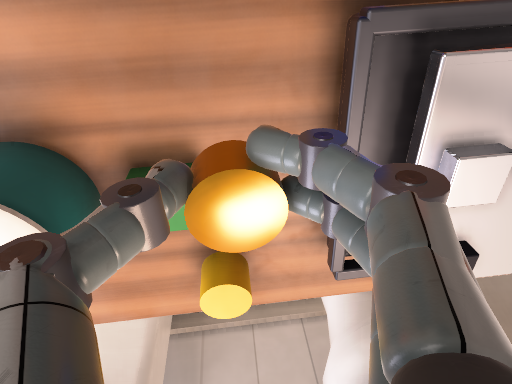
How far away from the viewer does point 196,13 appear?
23.5cm

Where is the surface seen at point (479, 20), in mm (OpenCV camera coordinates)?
(152, -117, 215)

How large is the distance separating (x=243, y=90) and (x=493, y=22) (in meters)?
0.18

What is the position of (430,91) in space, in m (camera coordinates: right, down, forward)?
(0.118, -0.068, 0.213)

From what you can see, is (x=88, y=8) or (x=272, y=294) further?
(x=272, y=294)

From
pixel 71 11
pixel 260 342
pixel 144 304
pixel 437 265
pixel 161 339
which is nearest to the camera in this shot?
pixel 437 265

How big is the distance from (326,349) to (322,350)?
0.02 m

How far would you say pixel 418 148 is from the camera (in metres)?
0.23

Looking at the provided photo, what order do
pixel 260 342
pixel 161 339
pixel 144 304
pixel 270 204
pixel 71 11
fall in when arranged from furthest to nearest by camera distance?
1. pixel 260 342
2. pixel 161 339
3. pixel 144 304
4. pixel 71 11
5. pixel 270 204

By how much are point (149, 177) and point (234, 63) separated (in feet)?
0.57

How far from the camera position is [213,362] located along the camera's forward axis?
1.46 metres

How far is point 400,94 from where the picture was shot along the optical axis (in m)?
0.26

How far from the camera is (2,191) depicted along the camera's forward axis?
0.22 metres

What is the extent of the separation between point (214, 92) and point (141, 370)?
3.458ft

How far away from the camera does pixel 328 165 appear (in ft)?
0.31

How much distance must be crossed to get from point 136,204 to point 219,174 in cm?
3.0

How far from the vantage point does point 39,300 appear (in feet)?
0.21

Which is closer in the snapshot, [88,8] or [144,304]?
[88,8]

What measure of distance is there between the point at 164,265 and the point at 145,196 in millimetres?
290

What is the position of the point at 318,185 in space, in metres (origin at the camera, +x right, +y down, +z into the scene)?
(0.020, -0.002, 0.099)

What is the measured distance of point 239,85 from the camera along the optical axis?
26.6 cm

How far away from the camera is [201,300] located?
0.33 meters

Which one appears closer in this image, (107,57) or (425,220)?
(425,220)
